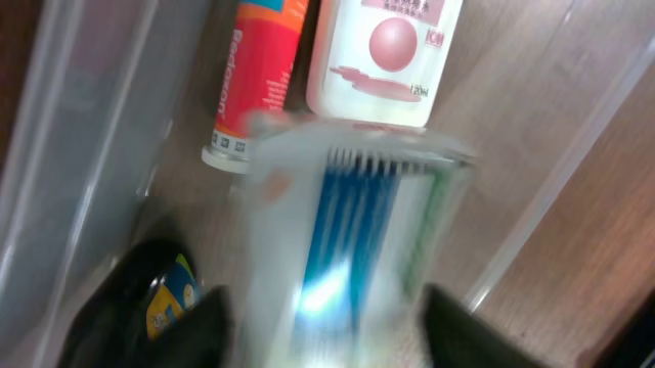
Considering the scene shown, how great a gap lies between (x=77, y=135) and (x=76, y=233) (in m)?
0.054

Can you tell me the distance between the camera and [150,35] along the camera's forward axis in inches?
5.98

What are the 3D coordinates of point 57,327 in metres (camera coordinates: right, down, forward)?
(-0.159, 0.084, 0.193)

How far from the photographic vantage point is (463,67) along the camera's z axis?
18.2 cm

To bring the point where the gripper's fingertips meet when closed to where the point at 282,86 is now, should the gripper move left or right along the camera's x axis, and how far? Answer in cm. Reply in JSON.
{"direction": "left", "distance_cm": 1.9}

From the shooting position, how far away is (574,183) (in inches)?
8.70

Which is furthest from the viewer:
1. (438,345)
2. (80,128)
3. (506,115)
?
(506,115)

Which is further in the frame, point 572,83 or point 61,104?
point 572,83

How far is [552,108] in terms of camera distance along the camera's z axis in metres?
0.200

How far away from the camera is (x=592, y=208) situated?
231 mm

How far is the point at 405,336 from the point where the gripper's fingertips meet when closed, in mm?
174

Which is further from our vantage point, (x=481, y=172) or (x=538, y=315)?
(x=538, y=315)

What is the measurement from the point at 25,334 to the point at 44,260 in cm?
5.3

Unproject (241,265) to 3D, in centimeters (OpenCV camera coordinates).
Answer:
(-5.3, 4.8, 19.9)

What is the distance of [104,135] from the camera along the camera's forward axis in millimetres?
163

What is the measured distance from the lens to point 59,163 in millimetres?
164

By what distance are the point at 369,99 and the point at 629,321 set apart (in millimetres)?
314

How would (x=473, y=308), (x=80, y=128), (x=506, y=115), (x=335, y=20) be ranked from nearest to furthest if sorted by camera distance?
(x=335, y=20) → (x=80, y=128) → (x=506, y=115) → (x=473, y=308)

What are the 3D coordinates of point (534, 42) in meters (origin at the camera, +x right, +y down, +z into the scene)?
(0.115, -0.080, 0.184)

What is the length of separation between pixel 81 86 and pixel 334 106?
11.9 cm

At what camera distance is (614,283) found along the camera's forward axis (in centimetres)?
26.1

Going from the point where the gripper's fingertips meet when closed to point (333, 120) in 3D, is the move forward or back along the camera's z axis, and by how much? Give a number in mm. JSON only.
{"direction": "forward", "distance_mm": 53}

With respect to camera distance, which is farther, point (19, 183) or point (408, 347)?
point (408, 347)

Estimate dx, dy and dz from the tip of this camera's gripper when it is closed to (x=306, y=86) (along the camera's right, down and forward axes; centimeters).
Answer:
(-1.0, -8.2, 6.9)

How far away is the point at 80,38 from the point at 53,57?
0.050 feet

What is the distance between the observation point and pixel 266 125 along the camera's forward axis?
0.146 metres
